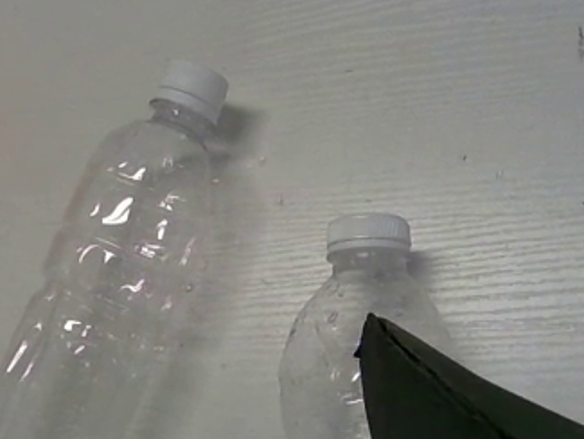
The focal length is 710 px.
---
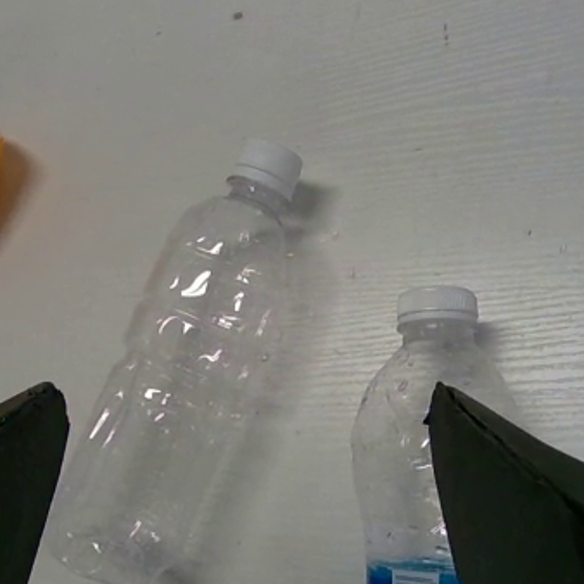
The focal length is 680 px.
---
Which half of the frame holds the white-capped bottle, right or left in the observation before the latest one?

left

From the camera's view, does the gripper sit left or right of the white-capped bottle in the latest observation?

right

